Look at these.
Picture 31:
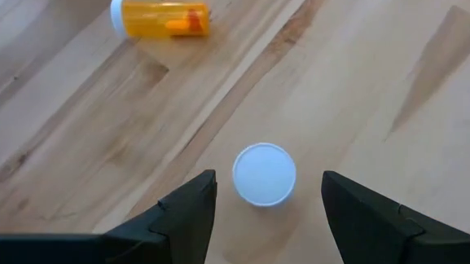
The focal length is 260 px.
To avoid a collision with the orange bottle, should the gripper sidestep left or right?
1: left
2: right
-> 2
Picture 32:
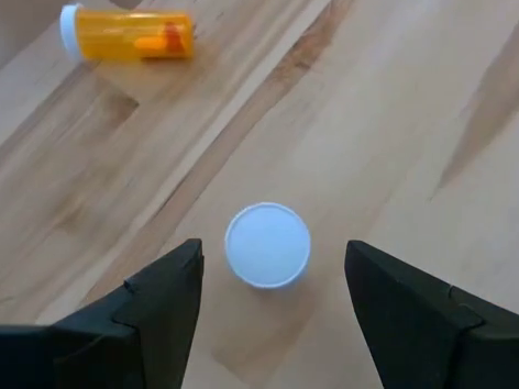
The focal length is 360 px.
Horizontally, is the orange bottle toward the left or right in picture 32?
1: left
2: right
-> 1
